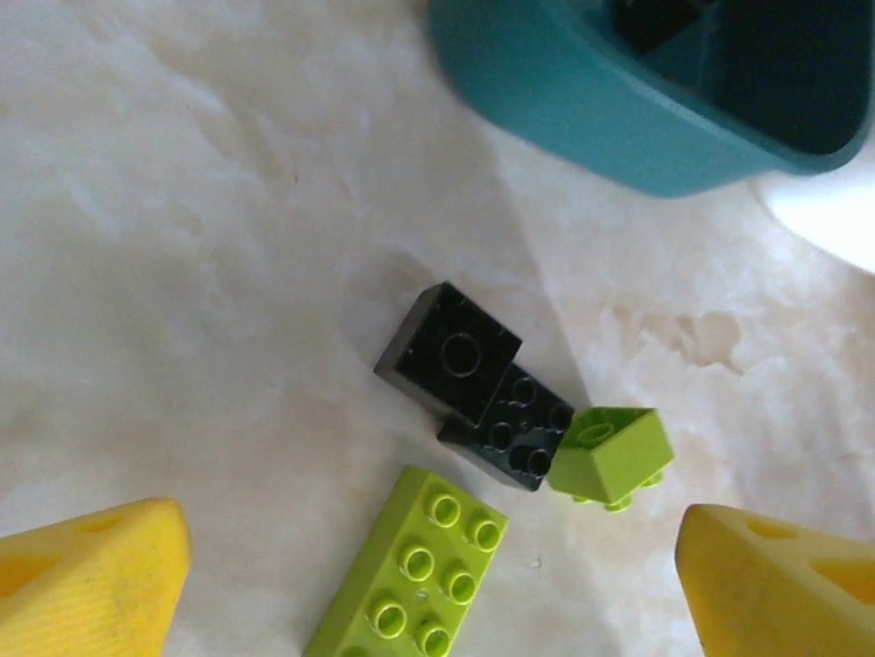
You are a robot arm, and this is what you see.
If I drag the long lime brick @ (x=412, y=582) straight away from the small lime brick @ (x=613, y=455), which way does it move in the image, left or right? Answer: Left
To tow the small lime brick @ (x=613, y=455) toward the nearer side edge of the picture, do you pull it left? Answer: No
